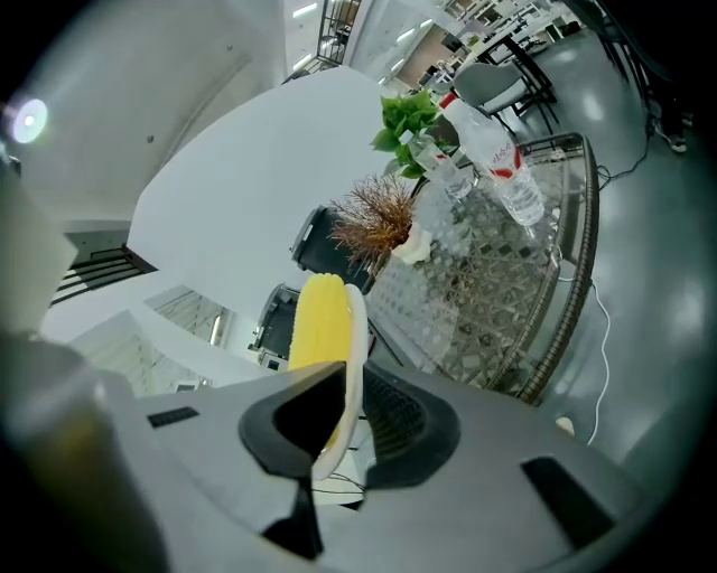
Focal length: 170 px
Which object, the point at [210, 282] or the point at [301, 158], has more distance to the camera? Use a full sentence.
Seen from the camera, of the point at [210, 282] and the point at [301, 158] the further one is the point at [210, 282].
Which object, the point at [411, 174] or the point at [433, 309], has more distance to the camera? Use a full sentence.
Seen from the camera, of the point at [411, 174] and the point at [433, 309] the further one is the point at [411, 174].
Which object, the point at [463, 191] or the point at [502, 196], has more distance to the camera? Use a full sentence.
Seen from the camera, of the point at [463, 191] and the point at [502, 196] the further one is the point at [463, 191].
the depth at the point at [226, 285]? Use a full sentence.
Along the camera's viewing axis, the point at [226, 285] is 181.6 centimeters out.
